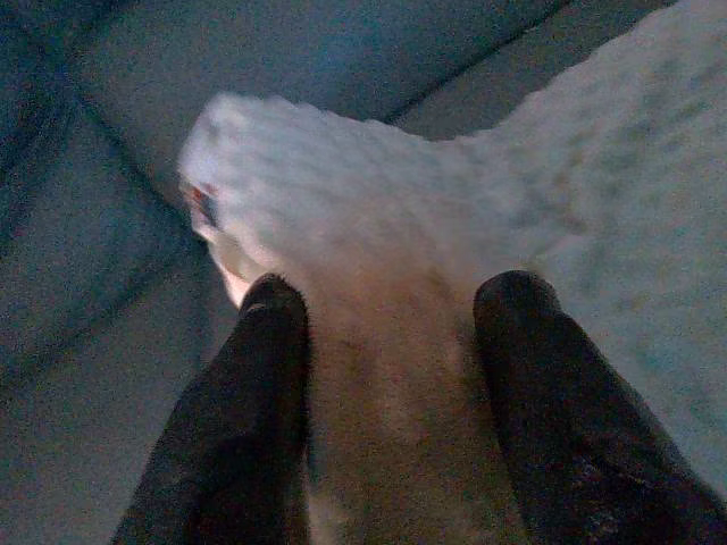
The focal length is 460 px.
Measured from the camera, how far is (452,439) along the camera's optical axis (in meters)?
0.08

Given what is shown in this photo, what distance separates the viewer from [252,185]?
123 mm

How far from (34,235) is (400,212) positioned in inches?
19.87

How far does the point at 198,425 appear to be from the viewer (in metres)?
0.06

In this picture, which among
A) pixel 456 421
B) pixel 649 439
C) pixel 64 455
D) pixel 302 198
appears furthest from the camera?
pixel 64 455

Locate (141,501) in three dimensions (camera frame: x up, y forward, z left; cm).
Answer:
(-2.8, 5.5, 2.7)

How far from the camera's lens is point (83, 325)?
1.676ft

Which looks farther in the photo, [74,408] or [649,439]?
[74,408]

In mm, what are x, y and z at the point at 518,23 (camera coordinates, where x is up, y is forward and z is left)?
(244, 450, -148)

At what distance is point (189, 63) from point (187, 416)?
48.2cm

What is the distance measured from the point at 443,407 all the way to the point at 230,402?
4.0cm

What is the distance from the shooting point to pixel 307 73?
448mm

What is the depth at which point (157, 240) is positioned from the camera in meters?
0.52

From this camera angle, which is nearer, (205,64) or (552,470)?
(552,470)

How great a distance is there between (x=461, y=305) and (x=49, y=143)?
0.54 m

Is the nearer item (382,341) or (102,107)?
(382,341)

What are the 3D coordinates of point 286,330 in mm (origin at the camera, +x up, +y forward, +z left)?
(-10, 75, 13)

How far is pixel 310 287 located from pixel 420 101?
0.42 m

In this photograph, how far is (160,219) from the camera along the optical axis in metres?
0.52

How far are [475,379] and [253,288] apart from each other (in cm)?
4.6

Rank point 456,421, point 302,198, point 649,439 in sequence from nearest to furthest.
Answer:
1. point 649,439
2. point 456,421
3. point 302,198

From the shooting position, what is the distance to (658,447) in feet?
0.18

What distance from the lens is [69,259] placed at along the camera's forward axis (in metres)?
0.49
